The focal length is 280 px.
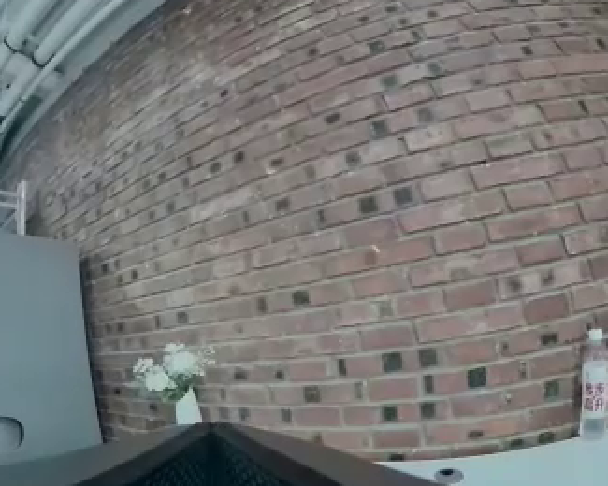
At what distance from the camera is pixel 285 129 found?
0.77 m

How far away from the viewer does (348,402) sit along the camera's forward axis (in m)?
0.61

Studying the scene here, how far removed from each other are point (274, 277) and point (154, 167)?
0.59m

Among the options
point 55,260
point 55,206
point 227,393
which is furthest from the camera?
point 55,206

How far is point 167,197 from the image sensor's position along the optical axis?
843 millimetres

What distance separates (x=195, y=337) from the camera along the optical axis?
0.74m

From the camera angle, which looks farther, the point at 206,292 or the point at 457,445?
the point at 206,292

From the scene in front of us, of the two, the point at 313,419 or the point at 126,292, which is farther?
the point at 126,292

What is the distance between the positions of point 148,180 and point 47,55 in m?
1.02

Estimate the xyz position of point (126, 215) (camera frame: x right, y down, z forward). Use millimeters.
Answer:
(-625, -118, 888)

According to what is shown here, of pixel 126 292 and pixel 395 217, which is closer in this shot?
pixel 395 217

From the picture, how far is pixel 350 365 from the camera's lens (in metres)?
0.63

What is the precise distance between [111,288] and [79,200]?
19.08 inches

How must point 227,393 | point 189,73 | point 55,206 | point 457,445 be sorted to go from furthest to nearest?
1. point 55,206
2. point 189,73
3. point 227,393
4. point 457,445

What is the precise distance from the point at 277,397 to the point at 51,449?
2.561 feet

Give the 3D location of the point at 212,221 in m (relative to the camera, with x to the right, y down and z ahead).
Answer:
(-0.256, -0.066, 0.783)

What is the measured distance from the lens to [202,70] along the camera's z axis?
890 mm

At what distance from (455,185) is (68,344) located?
4.024 ft

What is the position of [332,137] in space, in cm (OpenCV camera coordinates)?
(7.6, -26.4, 72.8)

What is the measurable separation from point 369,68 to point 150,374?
960mm

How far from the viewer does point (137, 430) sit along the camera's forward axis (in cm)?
73.4

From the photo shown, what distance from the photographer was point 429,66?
0.69 meters

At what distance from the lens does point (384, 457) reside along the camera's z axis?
0.56 metres
